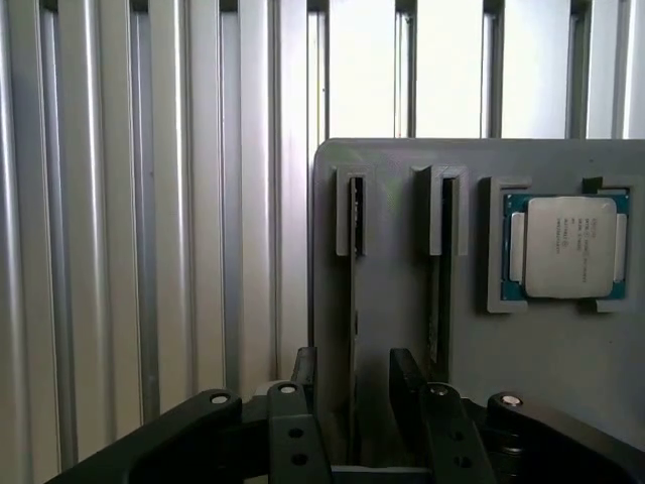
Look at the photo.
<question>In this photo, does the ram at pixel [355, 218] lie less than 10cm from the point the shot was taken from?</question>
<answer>nope</answer>
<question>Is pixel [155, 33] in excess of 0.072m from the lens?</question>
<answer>yep</answer>
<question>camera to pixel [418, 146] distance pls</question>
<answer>17cm</answer>
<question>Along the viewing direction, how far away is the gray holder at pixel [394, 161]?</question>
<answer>17cm</answer>
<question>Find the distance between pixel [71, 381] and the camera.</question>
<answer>19cm</answer>
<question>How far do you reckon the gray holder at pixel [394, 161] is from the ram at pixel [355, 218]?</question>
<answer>4cm</answer>
